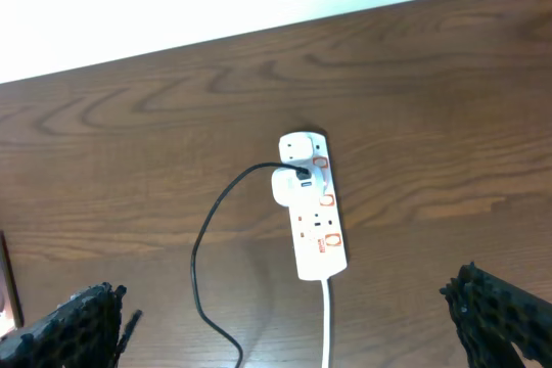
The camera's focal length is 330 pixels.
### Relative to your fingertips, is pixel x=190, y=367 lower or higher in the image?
lower

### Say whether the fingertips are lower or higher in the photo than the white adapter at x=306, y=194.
lower

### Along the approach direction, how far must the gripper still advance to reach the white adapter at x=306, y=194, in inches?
12.3 in

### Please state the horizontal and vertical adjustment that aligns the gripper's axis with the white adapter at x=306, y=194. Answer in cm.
3.8 cm right, 12.1 cm down

